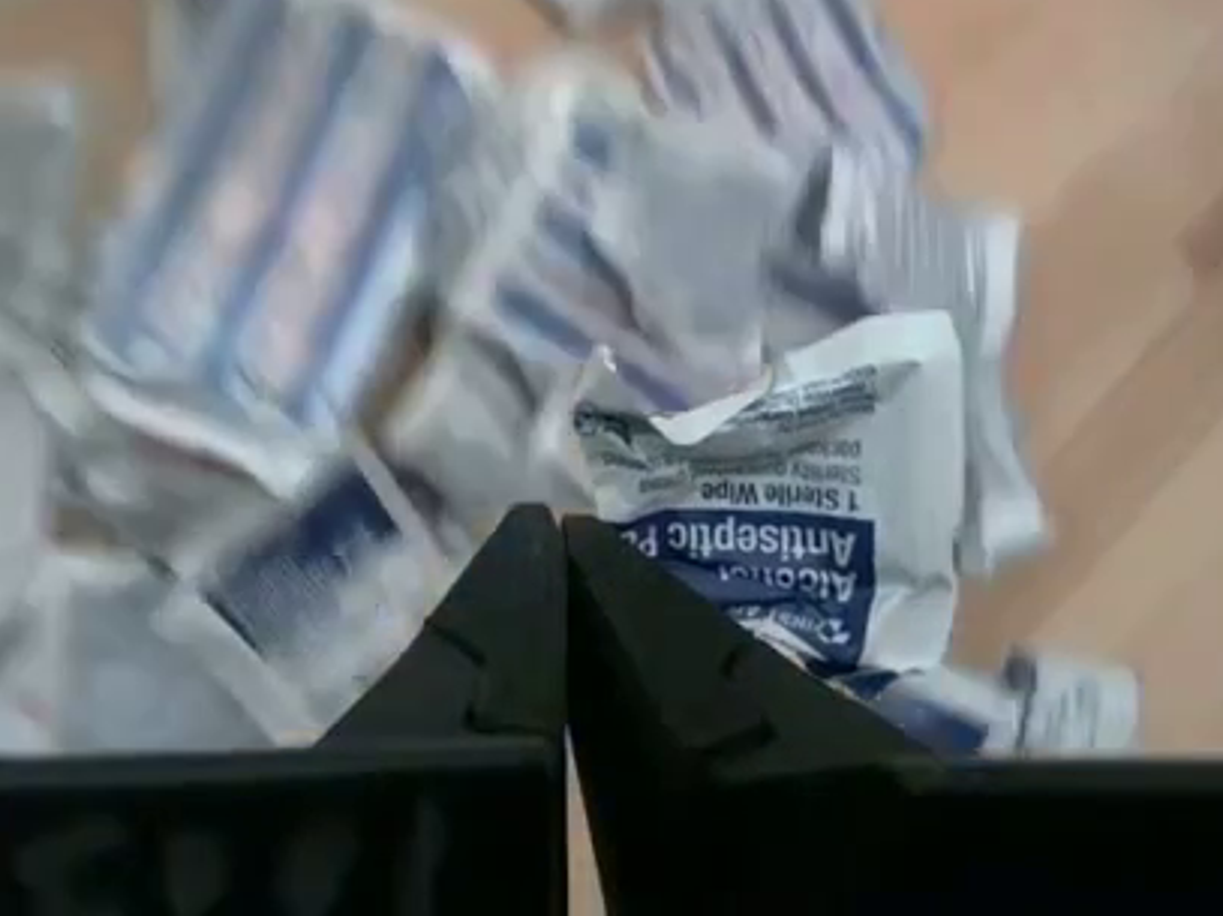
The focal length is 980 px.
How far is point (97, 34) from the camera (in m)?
0.198
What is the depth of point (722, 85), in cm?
22.3
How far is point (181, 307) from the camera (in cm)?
17.8
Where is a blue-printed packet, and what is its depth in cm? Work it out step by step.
Position in the image: (262, 268)
Opposite edges: (180, 444), (384, 5)
Apparent size = sqrt((384 - 180)^2 + (444 - 5)^2) = 484 px
Real size ≈ 9.8 cm
Distance from the camera = focal length * real size / apparent size = 980 * 9.8 / 484 = 19.8 cm
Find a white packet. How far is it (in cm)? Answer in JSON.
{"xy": [782, 491], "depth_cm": 20.5}
